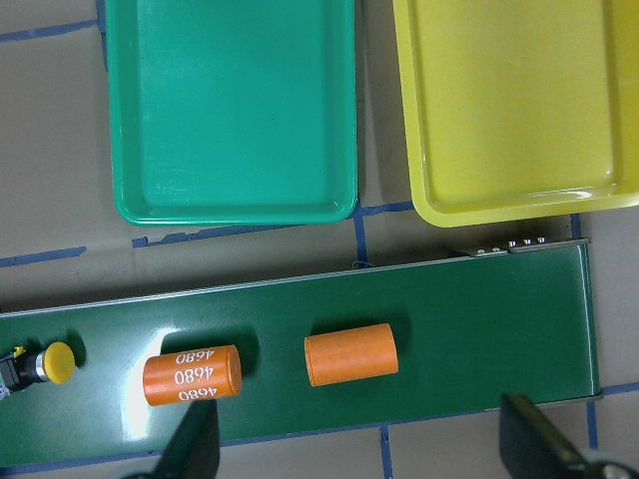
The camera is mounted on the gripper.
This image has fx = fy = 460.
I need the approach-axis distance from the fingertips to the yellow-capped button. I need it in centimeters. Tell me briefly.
About 26.5 cm.

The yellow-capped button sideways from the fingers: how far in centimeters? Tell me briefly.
25.9 cm left.

